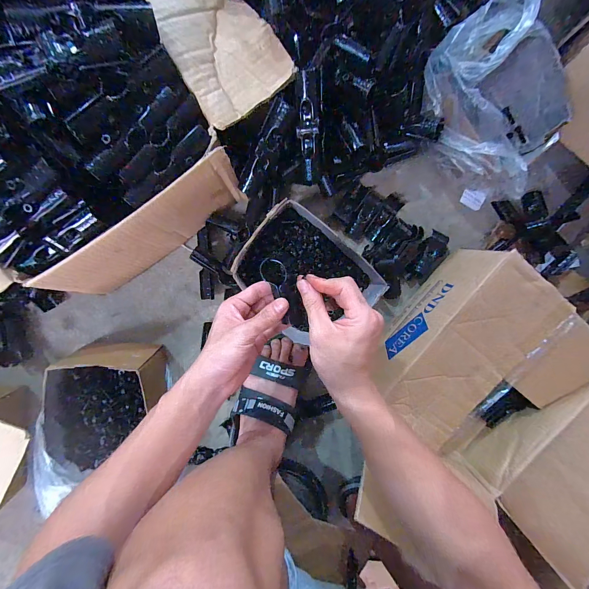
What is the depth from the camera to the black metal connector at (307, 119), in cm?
40.5
